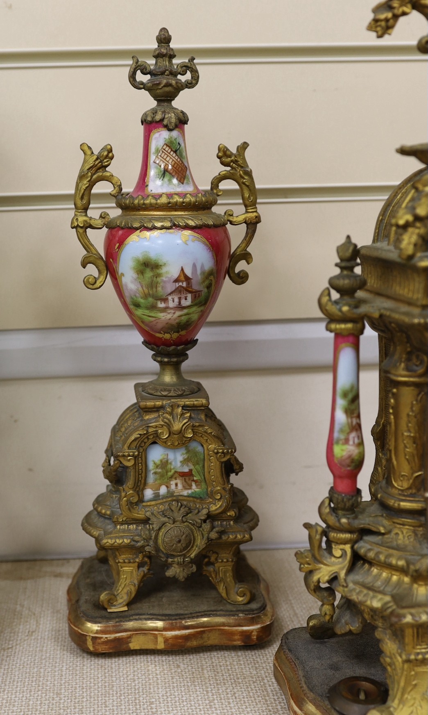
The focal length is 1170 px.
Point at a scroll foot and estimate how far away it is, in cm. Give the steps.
Pixel: (124, 577)
Opposite edges: (112, 611), (135, 549)
Size in pixels = sqrt((135 - 112)^2 + (611 - 549)^2) = 66 px
True size ≈ 4.1 cm
Distance from the camera = focal length * true size / size in pixels = 1170 * 4.1 / 66 = 72.7 cm
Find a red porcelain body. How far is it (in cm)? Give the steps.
Pixel: (166, 255)
Opposite edges: (162, 124), (168, 345)
Size in pixels = sqrt((168 - 162)^2 + (345 - 124)^2) = 221 px
True size ≈ 13.2 cm
Distance from the camera = focal length * true size / size in pixels = 1170 * 13.2 / 221 = 69.9 cm
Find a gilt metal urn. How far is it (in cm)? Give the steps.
Pixel: (171, 410)
Opposite edges: (163, 28), (171, 645)
Size in pixels = sqrt((171 - 163)^2 + (645 - 28)^2) = 617 px
True size ≈ 38.3 cm
Distance from the camera = focal length * true size / size in pixels = 1170 * 38.3 / 617 = 72.6 cm
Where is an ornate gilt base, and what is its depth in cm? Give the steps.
Pixel: (166, 611)
Opposite edges: (69, 611), (274, 614)
Size in pixels = sqrt((274 - 69)^2 + (614 - 611)^2) = 205 px
True size ≈ 12.8 cm
Distance from the camera = focal length * true size / size in pixels = 1170 * 12.8 / 205 = 73.1 cm
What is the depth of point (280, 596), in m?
0.806
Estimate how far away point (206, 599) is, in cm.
74.8
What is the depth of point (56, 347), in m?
0.844
